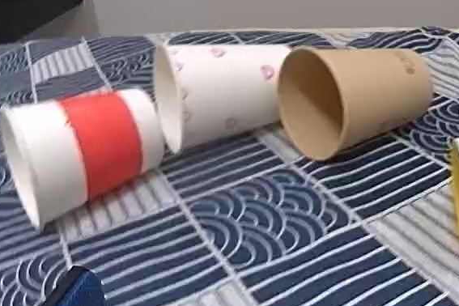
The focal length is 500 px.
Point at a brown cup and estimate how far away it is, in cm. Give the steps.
Position in the image: (328, 116)
Edges: (278, 103), (427, 105)
Span in the image = √((427 − 278)² + (105 − 103)²) = 149 px
True span ≈ 10.0 cm
Depth = focal length × true span / span in the image = 500 × 10.0 / 149 = 33.6 cm
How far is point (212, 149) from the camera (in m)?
0.340
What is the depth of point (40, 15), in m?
1.020
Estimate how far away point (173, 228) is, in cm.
26.8
